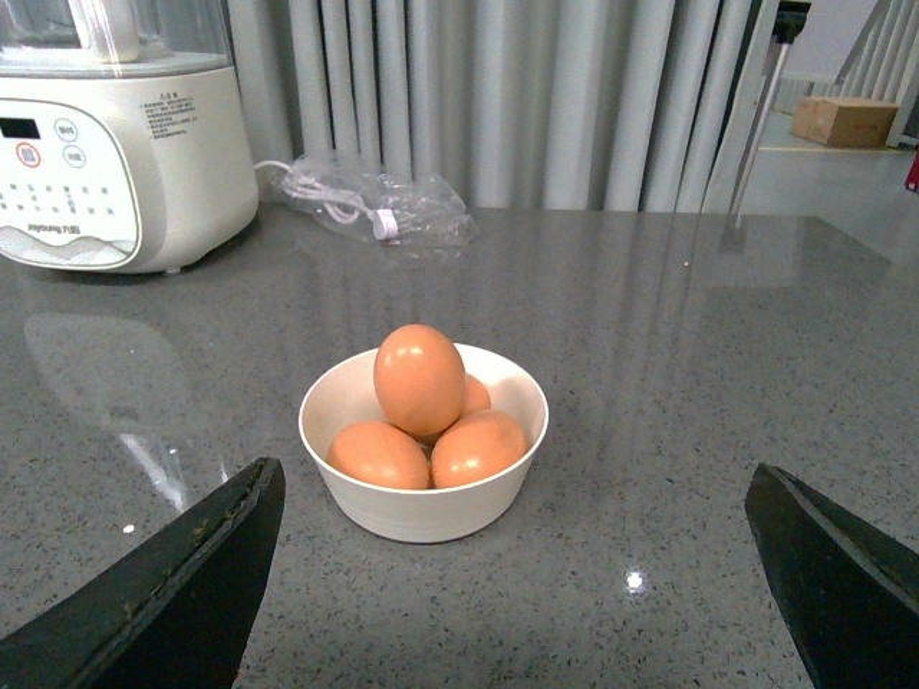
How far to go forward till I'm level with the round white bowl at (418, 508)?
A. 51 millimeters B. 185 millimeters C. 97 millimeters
C
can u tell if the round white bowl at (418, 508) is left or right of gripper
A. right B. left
B
